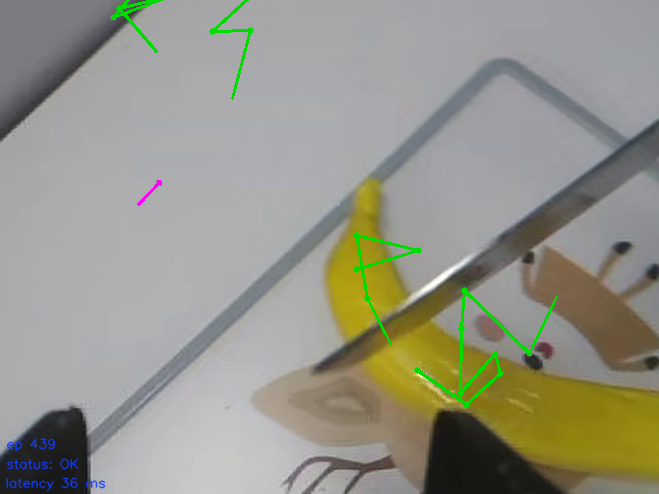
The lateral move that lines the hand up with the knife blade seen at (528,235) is 126 millimetres to the right.
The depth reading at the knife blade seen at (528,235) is 359 millimetres.
